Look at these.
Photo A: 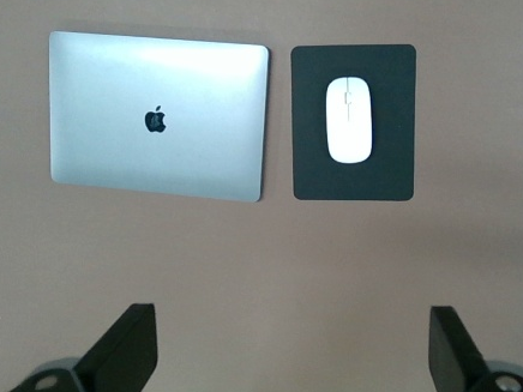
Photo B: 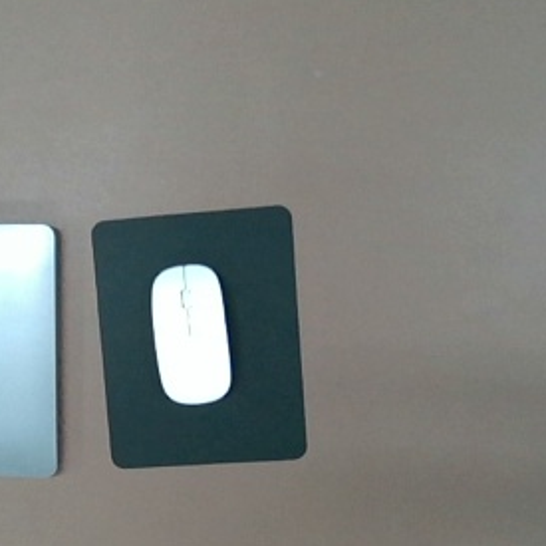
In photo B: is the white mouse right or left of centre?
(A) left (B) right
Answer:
(A)
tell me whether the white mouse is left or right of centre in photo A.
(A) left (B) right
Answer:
(B)
